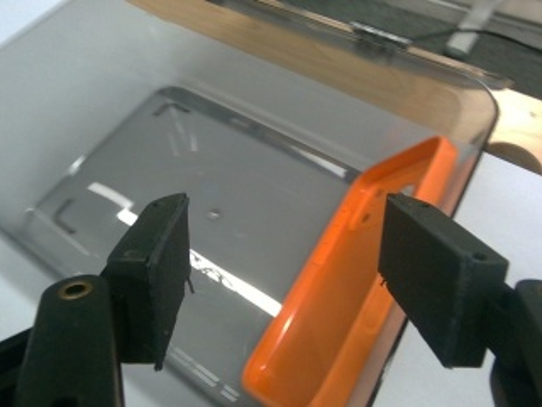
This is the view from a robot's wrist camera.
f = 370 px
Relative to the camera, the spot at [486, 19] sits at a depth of 136.1 centimeters.
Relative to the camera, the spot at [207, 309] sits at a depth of 21.5 centimeters.
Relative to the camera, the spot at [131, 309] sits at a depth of 6.9 centimeters.
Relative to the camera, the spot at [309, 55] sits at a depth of 32.5 centimeters.
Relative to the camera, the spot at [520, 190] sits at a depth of 25.6 centimeters.
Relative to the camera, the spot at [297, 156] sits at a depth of 26.9 centimeters.
